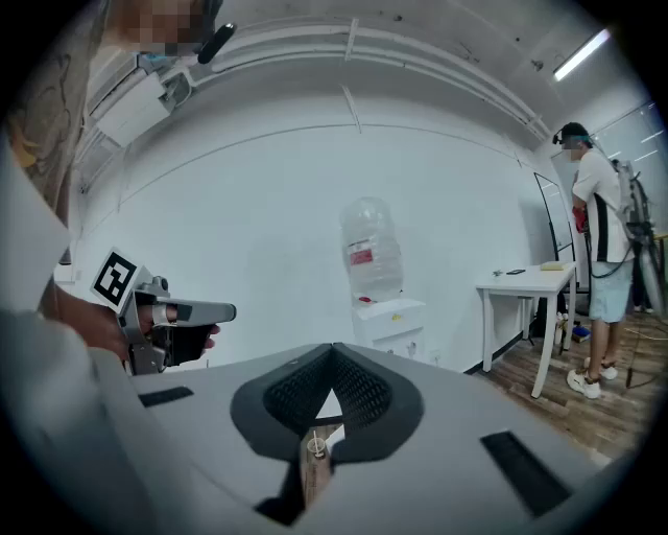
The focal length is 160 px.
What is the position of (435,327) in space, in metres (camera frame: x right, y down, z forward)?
(0.681, 0.432, 0.922)

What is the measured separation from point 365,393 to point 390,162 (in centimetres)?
130.6

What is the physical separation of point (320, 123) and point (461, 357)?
213.3 centimetres

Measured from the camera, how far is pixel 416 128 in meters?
1.08

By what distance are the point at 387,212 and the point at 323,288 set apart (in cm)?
53.1

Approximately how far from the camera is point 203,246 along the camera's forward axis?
84.8 centimetres

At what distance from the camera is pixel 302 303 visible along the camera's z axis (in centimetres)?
86.9

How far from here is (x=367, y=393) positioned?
61 millimetres

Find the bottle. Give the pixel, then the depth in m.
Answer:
[371, 251], 0.668 m

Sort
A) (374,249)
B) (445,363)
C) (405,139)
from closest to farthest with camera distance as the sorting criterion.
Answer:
1. (374,249)
2. (445,363)
3. (405,139)

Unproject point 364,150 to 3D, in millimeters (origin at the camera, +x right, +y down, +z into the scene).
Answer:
(216, -826, 1001)

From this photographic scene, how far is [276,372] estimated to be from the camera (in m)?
0.06

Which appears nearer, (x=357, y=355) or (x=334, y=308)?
(x=357, y=355)

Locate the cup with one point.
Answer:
(316,446)

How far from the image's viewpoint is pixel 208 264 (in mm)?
841

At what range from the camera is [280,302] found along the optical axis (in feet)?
2.82

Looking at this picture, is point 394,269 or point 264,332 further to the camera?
point 264,332

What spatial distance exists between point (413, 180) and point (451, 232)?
473 millimetres

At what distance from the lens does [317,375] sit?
8.2cm
